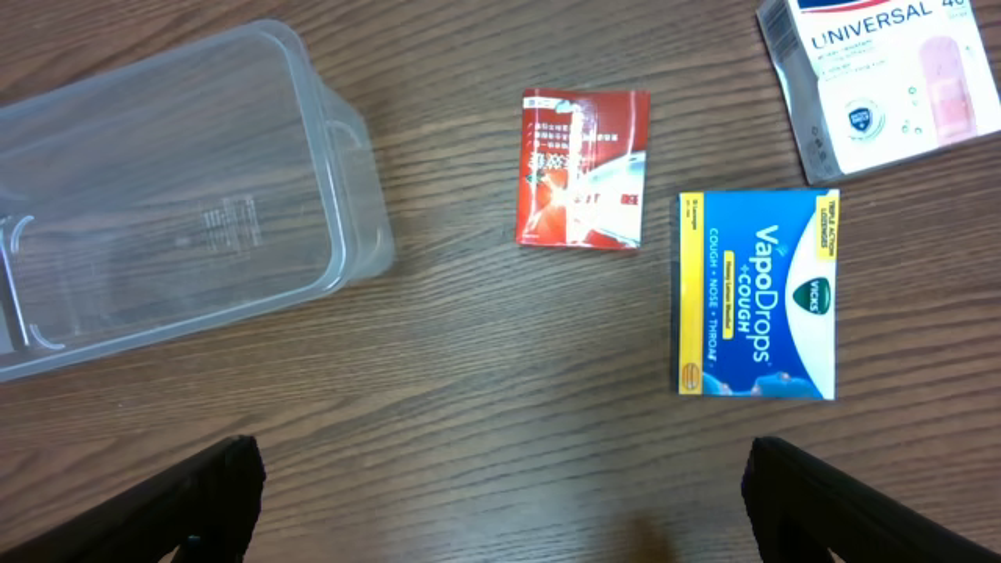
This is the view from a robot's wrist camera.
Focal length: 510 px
Question: In this wrist-camera shot, is the red box seen at [585, 127] to the right or the left of the container seen at [193, 208]?
Answer: right

Question: Is the red box seen at [585, 127] too wide to fit between gripper fingers that open to 10 cm?
Answer: No.

